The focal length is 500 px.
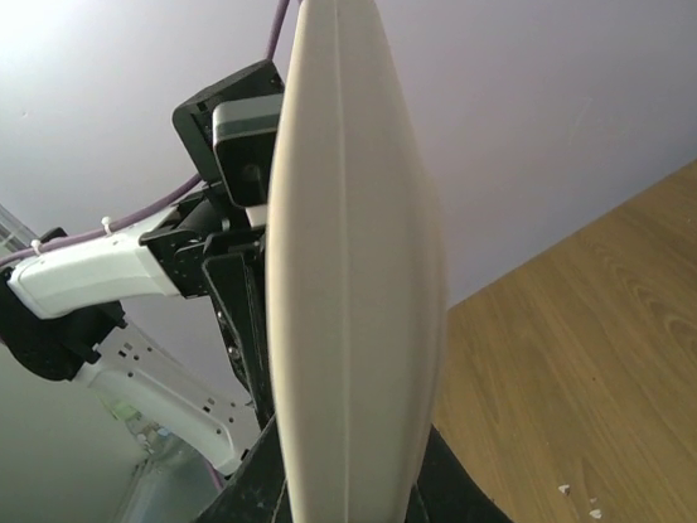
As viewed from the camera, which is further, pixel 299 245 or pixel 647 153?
pixel 647 153

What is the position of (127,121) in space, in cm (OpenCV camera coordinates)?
(-31.8, -20.2, 70.1)

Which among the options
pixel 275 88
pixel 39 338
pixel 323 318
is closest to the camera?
pixel 323 318

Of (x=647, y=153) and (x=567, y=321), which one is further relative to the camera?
(x=647, y=153)

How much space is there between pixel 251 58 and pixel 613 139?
0.52 metres

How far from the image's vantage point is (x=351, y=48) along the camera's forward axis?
0.213ft

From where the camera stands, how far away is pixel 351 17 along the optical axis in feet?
0.23

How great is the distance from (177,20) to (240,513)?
709 millimetres

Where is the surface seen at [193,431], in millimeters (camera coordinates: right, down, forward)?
(-163, 179, 521)

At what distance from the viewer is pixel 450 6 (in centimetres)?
62.6

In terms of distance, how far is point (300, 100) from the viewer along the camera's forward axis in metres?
0.06

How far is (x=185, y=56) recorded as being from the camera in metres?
0.66

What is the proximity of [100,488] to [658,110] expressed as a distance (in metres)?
1.26

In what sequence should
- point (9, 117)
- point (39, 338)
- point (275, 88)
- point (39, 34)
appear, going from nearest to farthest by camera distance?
point (275, 88) → point (39, 338) → point (39, 34) → point (9, 117)

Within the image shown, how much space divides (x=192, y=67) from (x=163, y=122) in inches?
3.63

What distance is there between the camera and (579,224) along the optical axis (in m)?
0.76

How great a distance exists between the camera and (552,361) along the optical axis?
1.843ft

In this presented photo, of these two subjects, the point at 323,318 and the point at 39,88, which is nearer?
the point at 323,318

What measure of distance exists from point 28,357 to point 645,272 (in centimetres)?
65.9

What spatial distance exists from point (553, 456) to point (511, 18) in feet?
1.74

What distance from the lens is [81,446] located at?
1.01 metres

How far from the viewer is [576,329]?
0.57 m

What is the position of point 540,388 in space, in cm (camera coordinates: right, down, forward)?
(21.1, 14.0, 54.5)
